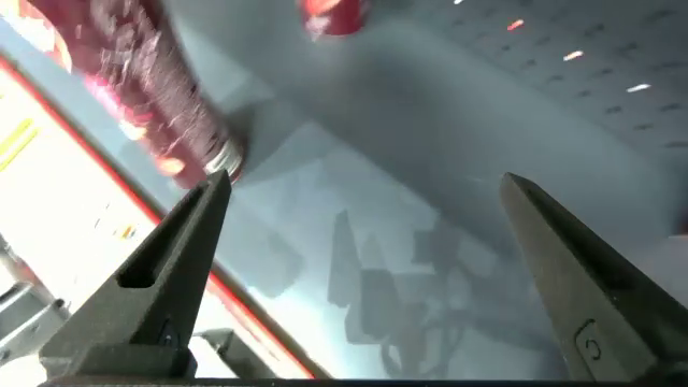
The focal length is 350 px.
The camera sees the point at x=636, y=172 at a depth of 0.29 metres.
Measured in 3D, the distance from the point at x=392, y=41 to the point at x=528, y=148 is 0.16 metres.
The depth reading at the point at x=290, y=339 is 0.25 metres.
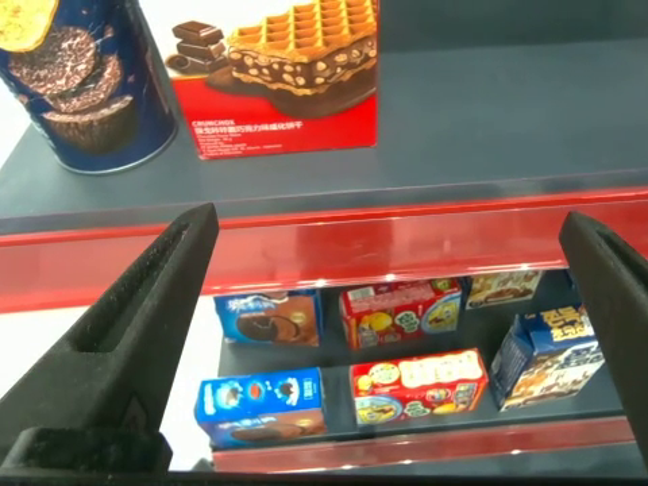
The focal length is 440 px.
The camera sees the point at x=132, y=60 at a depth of 0.21 metres.
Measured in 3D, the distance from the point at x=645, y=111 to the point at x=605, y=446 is 0.44 metres.
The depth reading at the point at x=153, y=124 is 0.23 metres.
